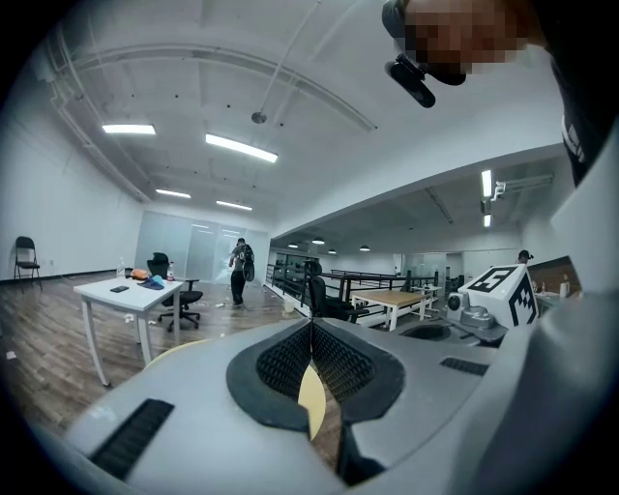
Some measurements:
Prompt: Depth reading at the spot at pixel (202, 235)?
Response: I'd say 4.97 m.

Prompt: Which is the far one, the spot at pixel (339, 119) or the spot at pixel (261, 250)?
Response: The spot at pixel (261, 250).

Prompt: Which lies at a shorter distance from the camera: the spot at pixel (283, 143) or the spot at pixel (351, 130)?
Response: the spot at pixel (351, 130)

